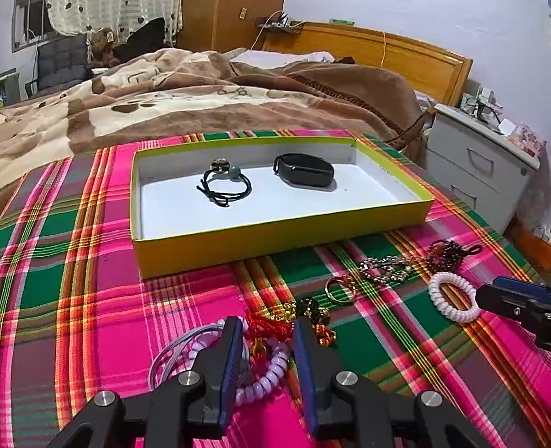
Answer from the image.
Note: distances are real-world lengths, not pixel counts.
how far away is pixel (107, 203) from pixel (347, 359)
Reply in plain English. 24.5 cm
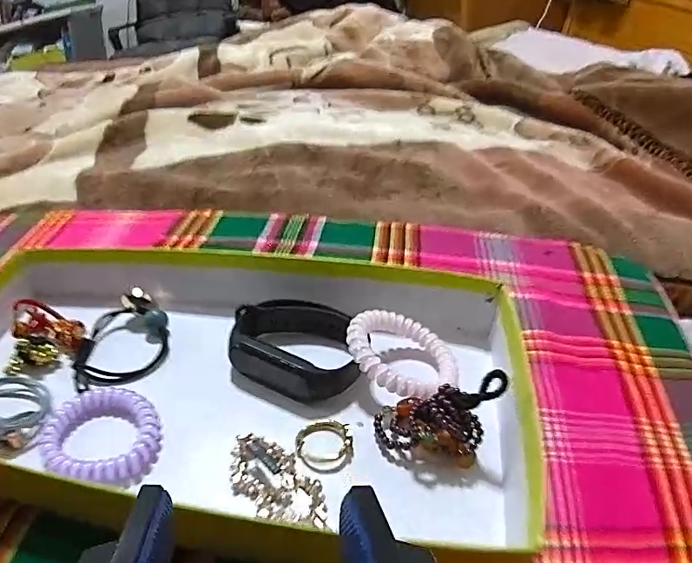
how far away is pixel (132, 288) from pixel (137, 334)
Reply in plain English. 3.5 cm
